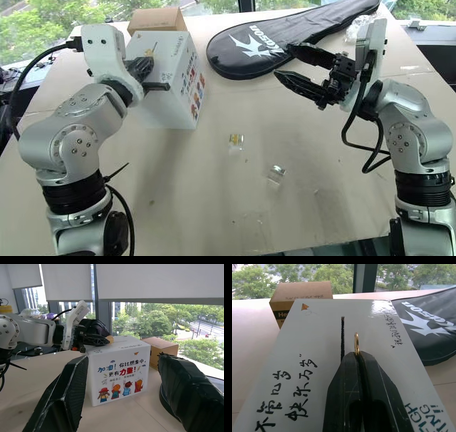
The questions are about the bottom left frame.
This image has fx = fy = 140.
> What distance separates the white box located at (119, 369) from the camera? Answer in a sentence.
From the lens, the white box located at (119, 369) is about 34.8cm away.
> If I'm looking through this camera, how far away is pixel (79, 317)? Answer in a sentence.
The range from the camera to pixel (79, 317) is 31.2cm.
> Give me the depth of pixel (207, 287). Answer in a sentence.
From where the picture was taken, pixel (207, 287) is about 44.9cm away.
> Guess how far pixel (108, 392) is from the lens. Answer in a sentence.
Pixel (108, 392) sits 35.5cm from the camera.
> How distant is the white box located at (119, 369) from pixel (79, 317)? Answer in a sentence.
The segment joining pixel (79, 317) and the white box located at (119, 369) has a length of 15.7cm.
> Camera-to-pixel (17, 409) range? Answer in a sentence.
The distance from the camera to pixel (17, 409) is 36.1cm.
